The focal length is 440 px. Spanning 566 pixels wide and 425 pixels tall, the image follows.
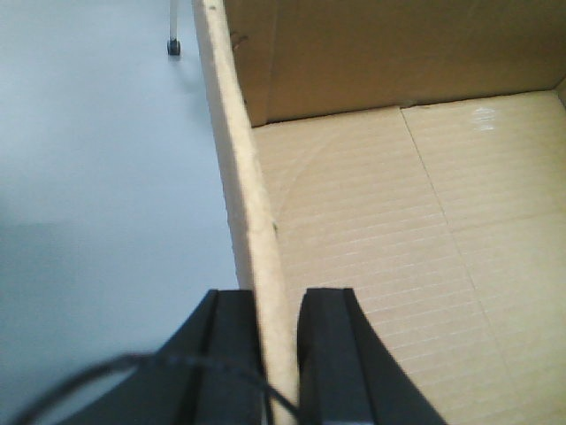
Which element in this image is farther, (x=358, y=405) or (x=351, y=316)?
(x=351, y=316)

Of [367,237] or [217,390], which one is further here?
[367,237]

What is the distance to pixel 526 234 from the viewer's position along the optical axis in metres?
0.331

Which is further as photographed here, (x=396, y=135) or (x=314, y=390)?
(x=396, y=135)

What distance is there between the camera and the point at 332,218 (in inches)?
12.25

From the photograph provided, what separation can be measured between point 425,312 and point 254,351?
22.2 centimetres

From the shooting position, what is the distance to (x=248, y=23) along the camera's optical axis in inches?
9.44

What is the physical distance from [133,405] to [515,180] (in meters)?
0.350

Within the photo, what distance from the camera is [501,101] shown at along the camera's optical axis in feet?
1.197

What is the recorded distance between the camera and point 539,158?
1.204ft

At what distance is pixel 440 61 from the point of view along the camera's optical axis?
319 mm

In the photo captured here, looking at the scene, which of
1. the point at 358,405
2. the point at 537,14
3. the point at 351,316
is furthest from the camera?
the point at 537,14

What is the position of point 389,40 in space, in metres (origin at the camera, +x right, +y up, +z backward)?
(0.074, 0.097, -0.280)

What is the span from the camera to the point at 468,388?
277 millimetres

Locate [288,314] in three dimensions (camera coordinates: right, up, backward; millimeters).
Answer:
(4, -28, -100)

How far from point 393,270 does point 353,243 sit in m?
0.032

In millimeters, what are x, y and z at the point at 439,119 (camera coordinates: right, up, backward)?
(127, 55, -337)

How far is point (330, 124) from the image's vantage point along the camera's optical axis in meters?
0.329

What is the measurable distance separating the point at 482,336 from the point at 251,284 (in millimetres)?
233

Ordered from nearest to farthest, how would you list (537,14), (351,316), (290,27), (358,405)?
(358,405)
(351,316)
(290,27)
(537,14)

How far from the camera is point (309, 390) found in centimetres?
8.2

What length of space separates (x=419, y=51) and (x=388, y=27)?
0.121 feet

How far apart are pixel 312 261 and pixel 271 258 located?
204mm
